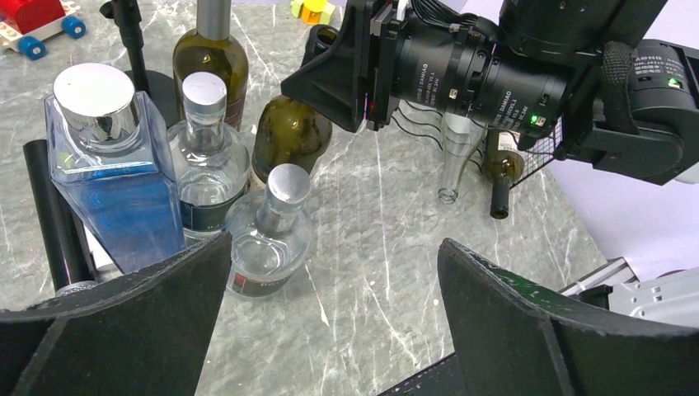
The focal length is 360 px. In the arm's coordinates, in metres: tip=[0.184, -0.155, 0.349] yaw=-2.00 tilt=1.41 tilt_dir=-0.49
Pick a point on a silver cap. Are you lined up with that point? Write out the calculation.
Silver cap: pixel (93, 87)
Spot straight below the gripper: (240, 341)
Error right in the image ≈ -0.119 m
Error up in the image ≈ 0.077 m
Image right, in the arm's axes = (cos(yaw), sin(yaw)) = (cos(-2.00), sin(-2.00)) = (-0.416, -0.909)
Image up, in the arm's axes = (-sin(yaw), cos(yaw)) = (0.909, -0.416)
Move = error right · image right + error up · image up = -0.119 · (-0.416, -0.909) + 0.077 · (0.909, -0.416) = (0.119, 0.076) m
Goal = tip + move = (0.184, -0.155) + (0.119, 0.076) = (0.303, -0.079) m
Length of the move = √(0.119² + 0.076²) = 0.141 m
Lined up (within 0.02 m)? 0.141 ≥ 0.02, so no
